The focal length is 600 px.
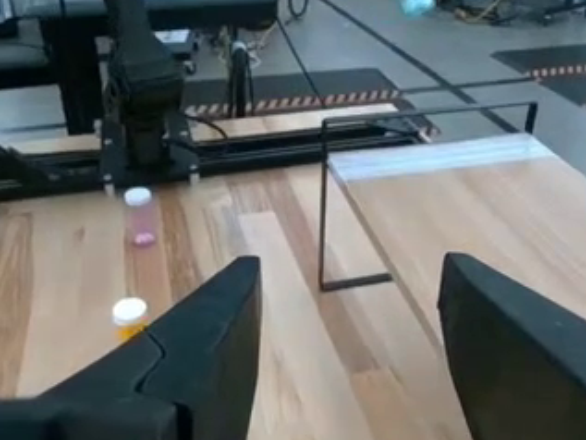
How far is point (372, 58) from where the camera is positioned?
155.53 inches

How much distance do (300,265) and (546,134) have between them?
2.711 m

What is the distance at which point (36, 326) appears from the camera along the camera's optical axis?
21.80 inches

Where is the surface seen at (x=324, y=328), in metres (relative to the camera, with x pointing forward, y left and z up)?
(0.553, -0.029, -0.097)

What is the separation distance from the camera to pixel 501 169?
1.646 ft

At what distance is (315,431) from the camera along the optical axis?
45.8 centimetres

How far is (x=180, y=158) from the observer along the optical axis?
0.784 m

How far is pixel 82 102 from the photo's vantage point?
1097 millimetres

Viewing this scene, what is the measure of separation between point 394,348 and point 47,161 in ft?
1.769

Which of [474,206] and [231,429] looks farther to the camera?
[474,206]

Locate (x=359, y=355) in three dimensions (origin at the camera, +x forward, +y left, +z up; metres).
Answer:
(0.524, -0.057, -0.116)

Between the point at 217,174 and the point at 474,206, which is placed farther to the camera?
the point at 217,174

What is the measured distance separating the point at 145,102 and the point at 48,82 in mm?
459

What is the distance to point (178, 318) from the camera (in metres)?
0.079

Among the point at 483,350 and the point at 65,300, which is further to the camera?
the point at 65,300

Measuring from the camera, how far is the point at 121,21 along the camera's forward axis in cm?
68.4

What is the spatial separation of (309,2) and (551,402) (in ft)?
17.769

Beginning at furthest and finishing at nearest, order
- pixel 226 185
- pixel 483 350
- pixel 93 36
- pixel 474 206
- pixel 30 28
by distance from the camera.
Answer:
pixel 30 28
pixel 93 36
pixel 226 185
pixel 474 206
pixel 483 350

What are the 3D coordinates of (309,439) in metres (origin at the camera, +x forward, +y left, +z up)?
(0.454, -0.012, -0.161)

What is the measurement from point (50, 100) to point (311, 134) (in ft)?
1.774

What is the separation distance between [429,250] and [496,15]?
4.937m

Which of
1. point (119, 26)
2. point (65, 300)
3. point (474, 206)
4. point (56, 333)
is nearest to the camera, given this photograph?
point (474, 206)

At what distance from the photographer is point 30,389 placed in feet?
1.618
